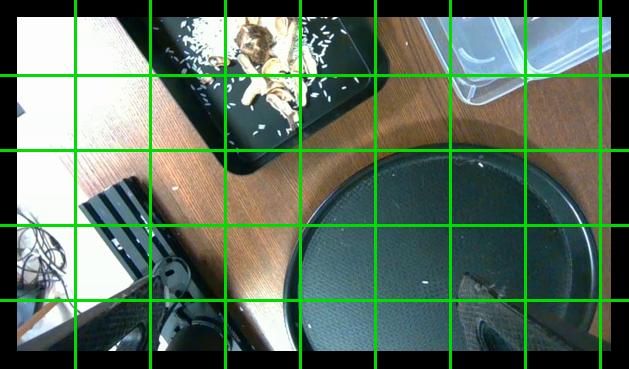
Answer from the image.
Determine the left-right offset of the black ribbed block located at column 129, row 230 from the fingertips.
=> 0.207m left.
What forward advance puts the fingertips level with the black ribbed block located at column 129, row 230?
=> 0.206m.
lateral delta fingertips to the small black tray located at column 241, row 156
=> 0.081m left.
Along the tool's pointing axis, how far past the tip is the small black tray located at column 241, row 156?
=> 0.239m.
